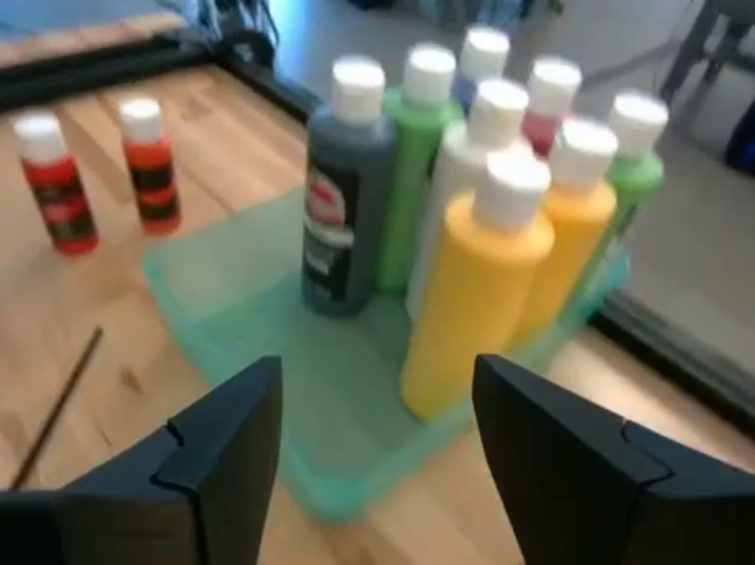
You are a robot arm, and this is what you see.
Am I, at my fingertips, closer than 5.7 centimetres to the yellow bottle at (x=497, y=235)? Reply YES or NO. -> NO
